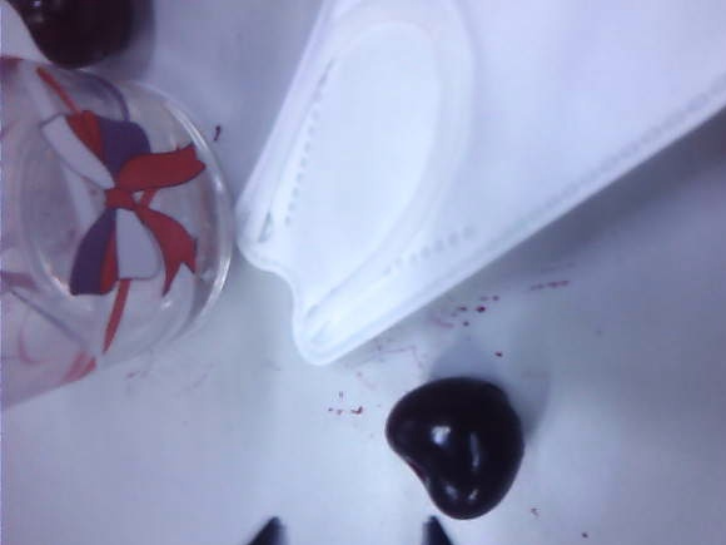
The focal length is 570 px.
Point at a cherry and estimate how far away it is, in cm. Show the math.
Location: (457, 444)
Opposite edges: (422, 386), (505, 494)
Apparent size = √((505 - 422)² + (494 - 386)²) = 136 px
Physical size ≈ 2.9 cm
Depth = focal length × physical size / apparent size = 570 × 2.9 / 136 = 12.2 cm
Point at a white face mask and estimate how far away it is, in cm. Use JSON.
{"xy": [501, 139], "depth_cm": 10.0}
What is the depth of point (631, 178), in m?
0.113
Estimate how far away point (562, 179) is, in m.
0.094
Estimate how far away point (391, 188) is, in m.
0.118
